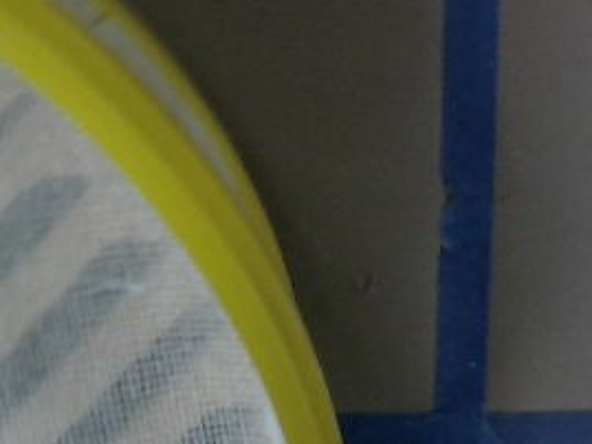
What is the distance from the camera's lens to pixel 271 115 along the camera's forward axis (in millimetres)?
182

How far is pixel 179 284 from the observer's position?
0.528ft

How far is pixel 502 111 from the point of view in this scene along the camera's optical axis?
18.5 centimetres

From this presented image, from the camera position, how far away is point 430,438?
20.1 cm

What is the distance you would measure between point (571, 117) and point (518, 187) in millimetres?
16

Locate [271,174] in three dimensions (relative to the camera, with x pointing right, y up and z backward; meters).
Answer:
(-0.004, 0.009, -0.185)

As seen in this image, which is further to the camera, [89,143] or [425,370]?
[425,370]

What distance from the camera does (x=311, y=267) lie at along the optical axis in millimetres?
190

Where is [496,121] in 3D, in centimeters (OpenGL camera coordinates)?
(3.6, 1.8, -18.5)

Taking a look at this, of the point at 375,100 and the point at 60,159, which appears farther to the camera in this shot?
the point at 375,100

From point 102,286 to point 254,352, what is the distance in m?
0.04

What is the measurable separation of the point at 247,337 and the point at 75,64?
42mm

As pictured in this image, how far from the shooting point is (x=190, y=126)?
144 millimetres

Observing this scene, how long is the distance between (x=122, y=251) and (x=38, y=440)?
1.51 inches

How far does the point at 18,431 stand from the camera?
0.571 feet

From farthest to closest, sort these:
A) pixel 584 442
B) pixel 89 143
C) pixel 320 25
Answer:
pixel 584 442
pixel 320 25
pixel 89 143

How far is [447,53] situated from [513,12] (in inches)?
0.53

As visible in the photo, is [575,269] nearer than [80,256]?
No

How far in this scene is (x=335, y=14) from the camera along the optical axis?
178 mm

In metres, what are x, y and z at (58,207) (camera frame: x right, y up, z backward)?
(-0.038, 0.002, -0.162)

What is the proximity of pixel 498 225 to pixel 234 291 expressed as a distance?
0.07 meters

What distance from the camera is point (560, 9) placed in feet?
0.59

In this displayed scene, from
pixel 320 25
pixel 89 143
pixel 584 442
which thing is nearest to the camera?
pixel 89 143
